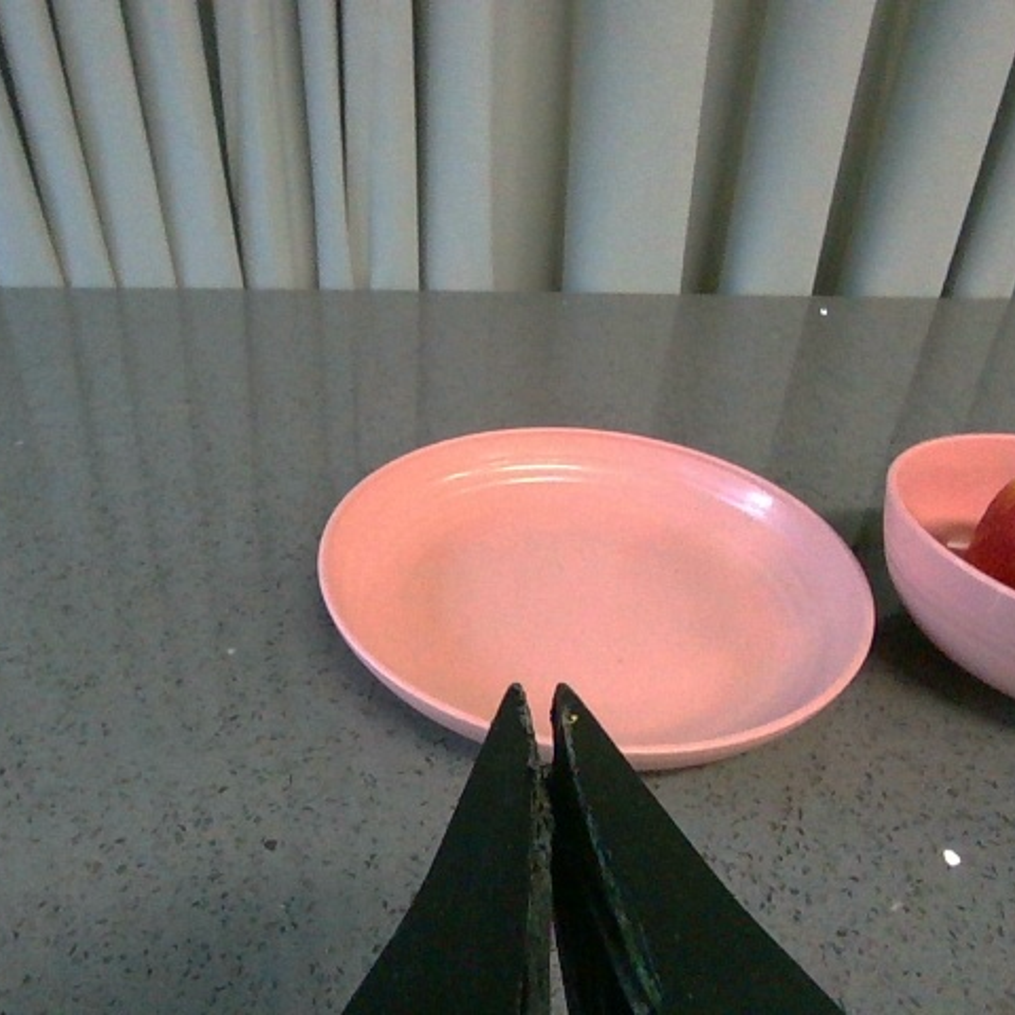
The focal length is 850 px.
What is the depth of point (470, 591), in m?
0.323
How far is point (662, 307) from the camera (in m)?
0.653
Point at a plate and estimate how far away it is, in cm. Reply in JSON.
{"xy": [626, 569], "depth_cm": 33.7}
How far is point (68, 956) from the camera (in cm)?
20.3
